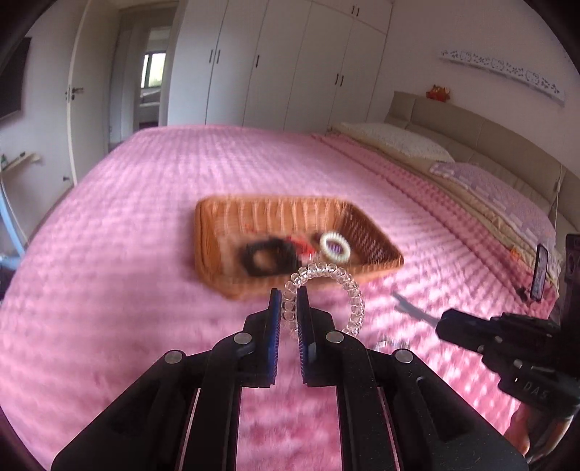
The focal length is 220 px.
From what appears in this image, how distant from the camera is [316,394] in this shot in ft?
0.603

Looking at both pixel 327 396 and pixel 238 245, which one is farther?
pixel 238 245

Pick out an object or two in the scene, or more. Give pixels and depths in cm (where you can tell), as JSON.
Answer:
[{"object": "black scrunchie", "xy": [268, 259], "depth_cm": 29.9}, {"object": "clear spiral hair tie", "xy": [326, 294]}, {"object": "pink bedspread", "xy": [126, 236], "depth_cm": 30.0}, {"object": "wicker basket", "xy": [373, 232], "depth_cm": 36.5}, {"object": "white beaded ring", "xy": [335, 246]}, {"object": "clip", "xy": [409, 308], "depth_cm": 30.6}]

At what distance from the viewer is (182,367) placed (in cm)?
6.1

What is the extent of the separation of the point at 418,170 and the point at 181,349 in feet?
3.755

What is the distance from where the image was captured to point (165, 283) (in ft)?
0.832

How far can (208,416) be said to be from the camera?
42 millimetres

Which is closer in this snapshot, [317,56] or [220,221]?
[220,221]

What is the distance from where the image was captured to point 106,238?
0.927 ft

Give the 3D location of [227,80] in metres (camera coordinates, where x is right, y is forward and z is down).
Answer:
(-0.545, 1.530, -1.391)

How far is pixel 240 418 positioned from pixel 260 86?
218.0cm

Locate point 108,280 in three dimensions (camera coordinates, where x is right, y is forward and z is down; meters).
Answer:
(-0.246, 0.225, 0.055)

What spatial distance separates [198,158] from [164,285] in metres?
0.522

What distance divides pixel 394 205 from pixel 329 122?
1.865 meters

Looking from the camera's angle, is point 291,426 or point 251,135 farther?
point 251,135

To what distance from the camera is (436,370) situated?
0.213 meters

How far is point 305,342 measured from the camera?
7.7 centimetres

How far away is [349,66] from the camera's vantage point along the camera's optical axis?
1.744m
